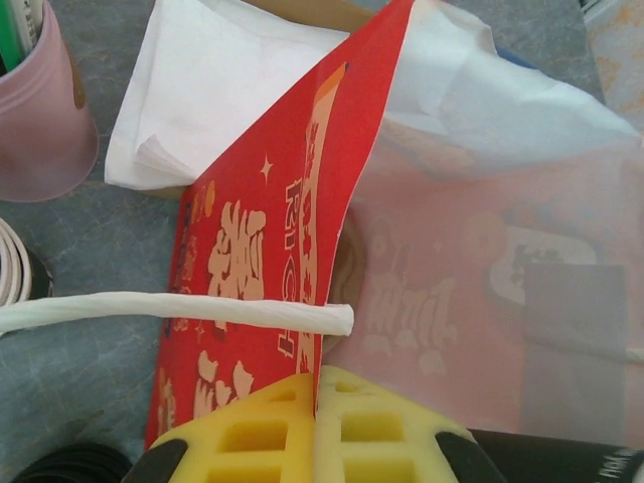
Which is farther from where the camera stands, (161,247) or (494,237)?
(161,247)

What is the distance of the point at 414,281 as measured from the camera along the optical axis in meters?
0.235

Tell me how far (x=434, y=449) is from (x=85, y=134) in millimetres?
326

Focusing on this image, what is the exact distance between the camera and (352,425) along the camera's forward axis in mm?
71

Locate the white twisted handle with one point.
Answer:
(181, 311)

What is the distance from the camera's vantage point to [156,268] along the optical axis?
340 mm

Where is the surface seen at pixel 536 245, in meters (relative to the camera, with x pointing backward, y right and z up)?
(-0.176, 0.098, -0.001)

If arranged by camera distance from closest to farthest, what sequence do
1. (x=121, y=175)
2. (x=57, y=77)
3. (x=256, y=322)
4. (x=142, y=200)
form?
1. (x=256, y=322)
2. (x=57, y=77)
3. (x=121, y=175)
4. (x=142, y=200)

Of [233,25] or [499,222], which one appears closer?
[499,222]

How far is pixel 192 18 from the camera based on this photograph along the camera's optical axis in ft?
1.117

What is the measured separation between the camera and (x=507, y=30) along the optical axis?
55.1 cm

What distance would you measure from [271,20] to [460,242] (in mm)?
318

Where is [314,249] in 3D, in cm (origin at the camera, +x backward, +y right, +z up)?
(-9.0, -0.1, -0.1)

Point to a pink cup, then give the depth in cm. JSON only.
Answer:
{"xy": [40, 111], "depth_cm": 22.2}

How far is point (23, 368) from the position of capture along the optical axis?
0.970 ft

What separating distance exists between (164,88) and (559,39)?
590 millimetres

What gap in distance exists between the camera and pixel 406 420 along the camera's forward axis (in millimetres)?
67

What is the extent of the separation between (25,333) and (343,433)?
1.072 feet

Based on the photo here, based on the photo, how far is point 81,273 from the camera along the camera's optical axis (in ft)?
1.048
